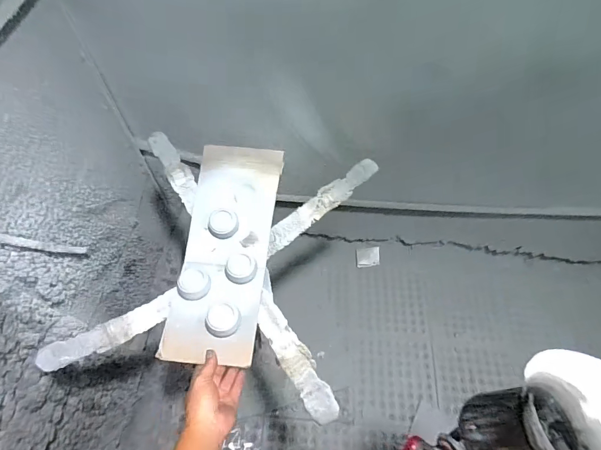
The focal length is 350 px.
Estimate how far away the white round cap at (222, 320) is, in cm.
66.0
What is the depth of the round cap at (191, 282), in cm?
69.6
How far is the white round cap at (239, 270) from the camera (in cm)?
72.0
